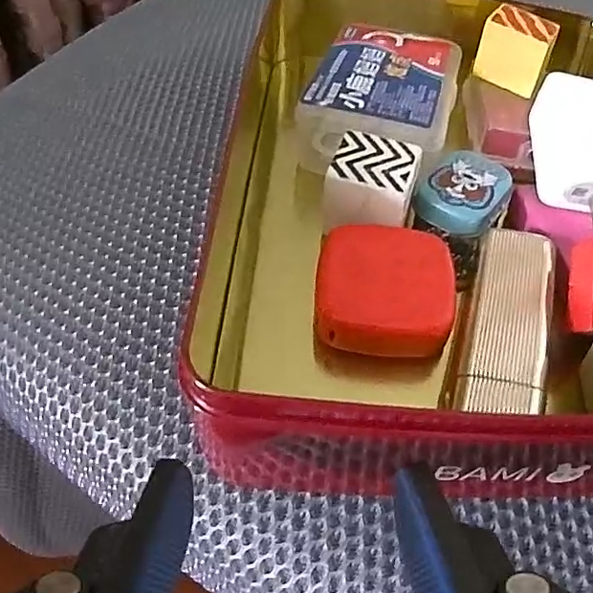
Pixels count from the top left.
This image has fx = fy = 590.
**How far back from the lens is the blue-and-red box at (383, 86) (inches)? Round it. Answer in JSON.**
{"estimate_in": 9}

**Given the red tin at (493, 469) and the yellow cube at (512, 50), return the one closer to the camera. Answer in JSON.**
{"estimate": "red tin"}

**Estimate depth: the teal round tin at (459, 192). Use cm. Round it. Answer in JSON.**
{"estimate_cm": 20}

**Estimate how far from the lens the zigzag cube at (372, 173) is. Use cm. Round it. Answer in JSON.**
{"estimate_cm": 19}

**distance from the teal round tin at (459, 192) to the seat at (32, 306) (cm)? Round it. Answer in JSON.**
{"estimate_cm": 16}

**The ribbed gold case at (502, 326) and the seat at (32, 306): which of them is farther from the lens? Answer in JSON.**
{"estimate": "seat"}

